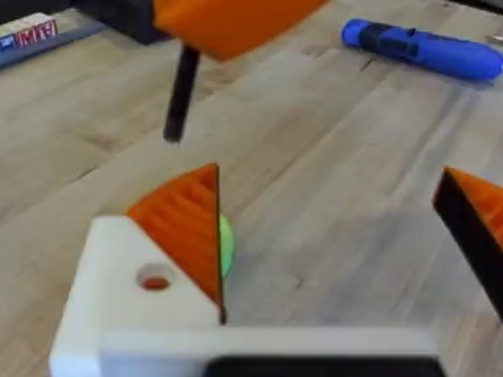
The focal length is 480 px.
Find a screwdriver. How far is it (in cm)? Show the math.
Position in the image: (464, 59)
Edges: (429, 68), (436, 35)
Size in pixels = sqrt((436 - 429)^2 + (68 - 35)^2) = 34 px
True size ≈ 4.3 cm
Depth = focal length * true size / size in pixels = 480 * 4.3 / 34 = 60.7 cm
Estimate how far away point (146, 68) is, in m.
0.595
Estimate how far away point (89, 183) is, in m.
0.421
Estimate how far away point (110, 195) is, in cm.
41.2
